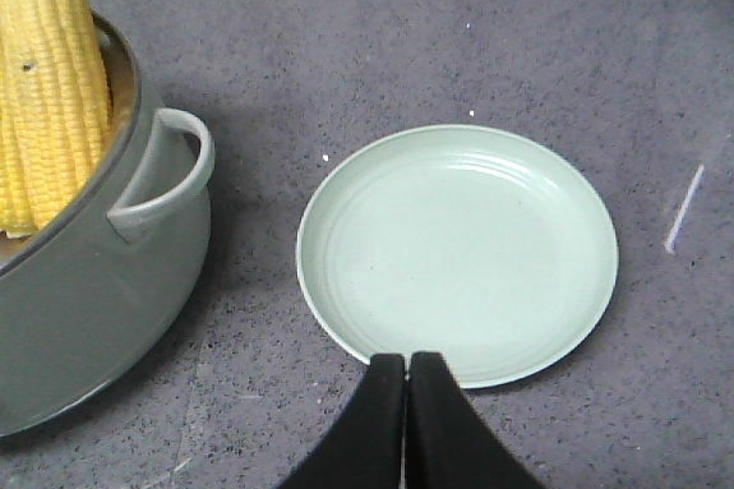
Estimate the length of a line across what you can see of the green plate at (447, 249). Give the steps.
True size ~ 19.4 cm
Endpoints: (306, 212), (611, 292)
Size in the image = sqrt((611 - 306)**2 + (292 - 212)**2) = 315 px
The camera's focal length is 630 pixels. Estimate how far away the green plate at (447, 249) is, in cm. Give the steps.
Distance from the camera = focal length * true size / size in the image = 630 * 19.4 / 315 = 38.8 cm
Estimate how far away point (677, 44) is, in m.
0.533
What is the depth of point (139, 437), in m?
0.359
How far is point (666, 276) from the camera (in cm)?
40.4
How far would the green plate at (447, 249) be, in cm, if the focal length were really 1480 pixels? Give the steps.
Distance from the camera = focal length * true size / size in the image = 1480 * 19.4 / 315 = 91.1 cm
